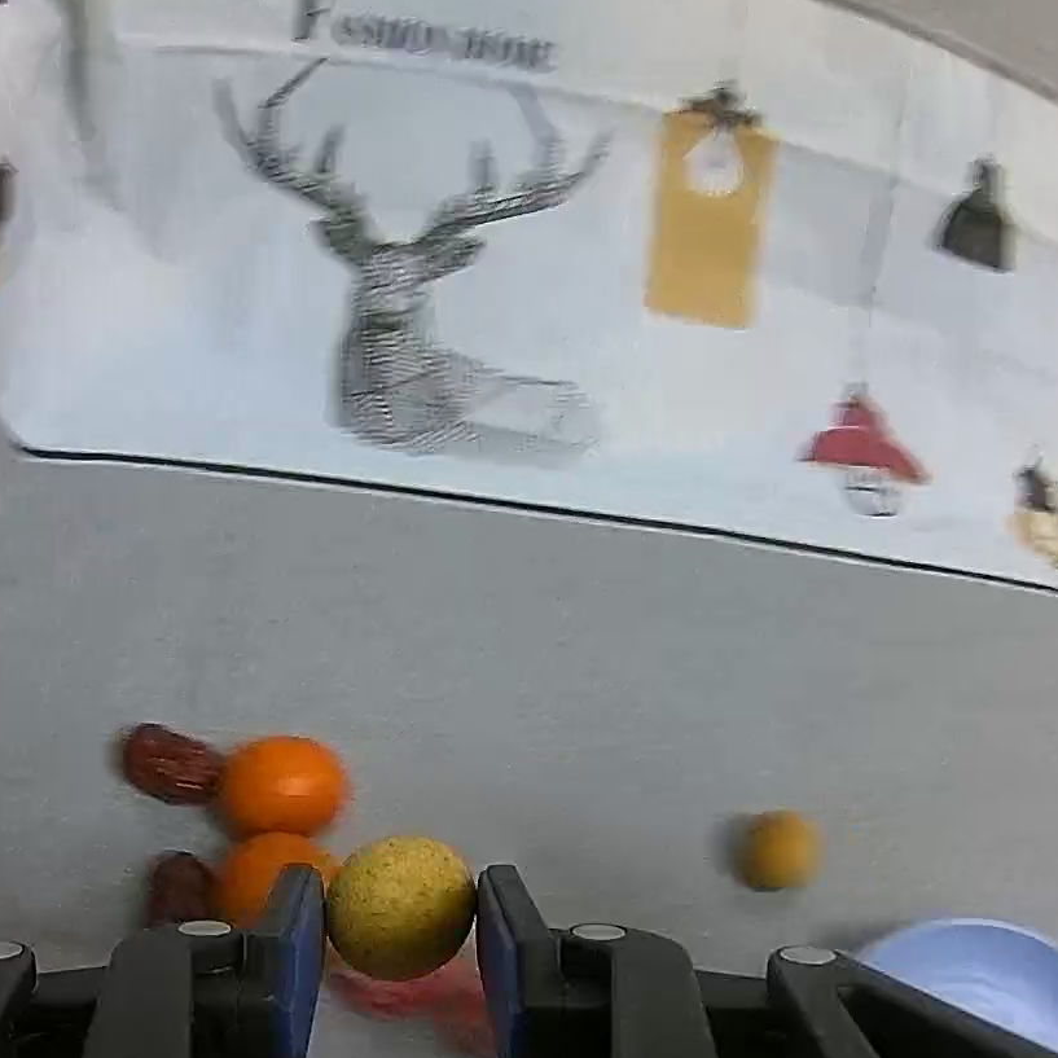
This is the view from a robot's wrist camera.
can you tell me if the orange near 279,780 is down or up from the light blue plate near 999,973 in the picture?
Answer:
Up.
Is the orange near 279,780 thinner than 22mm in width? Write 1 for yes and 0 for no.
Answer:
0
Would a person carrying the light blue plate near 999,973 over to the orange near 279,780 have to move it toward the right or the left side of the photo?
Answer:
Left.
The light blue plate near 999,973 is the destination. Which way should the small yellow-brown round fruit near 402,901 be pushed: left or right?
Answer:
Right.
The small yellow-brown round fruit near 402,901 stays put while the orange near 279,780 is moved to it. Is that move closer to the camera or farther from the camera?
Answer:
Closer.
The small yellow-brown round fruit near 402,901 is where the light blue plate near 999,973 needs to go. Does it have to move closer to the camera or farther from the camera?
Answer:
Closer.
